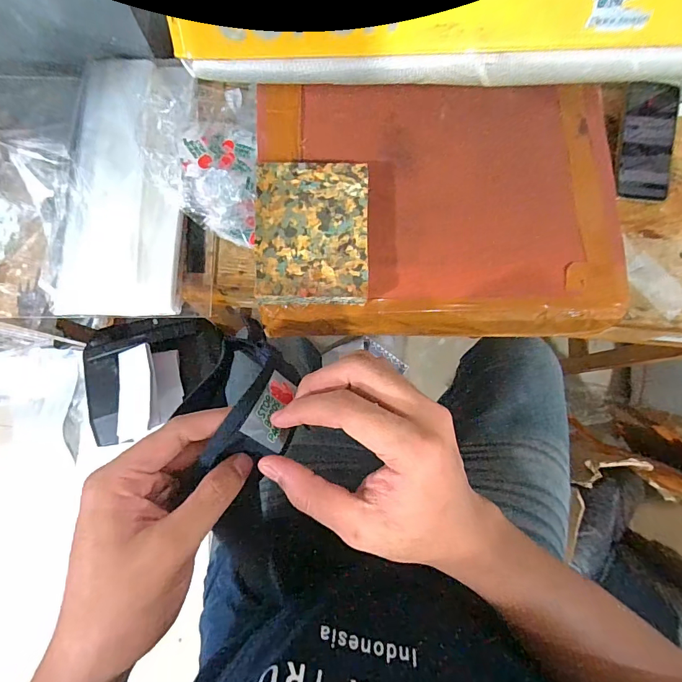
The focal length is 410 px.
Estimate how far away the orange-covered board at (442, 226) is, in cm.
44.0
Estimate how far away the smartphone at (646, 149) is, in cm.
58.6
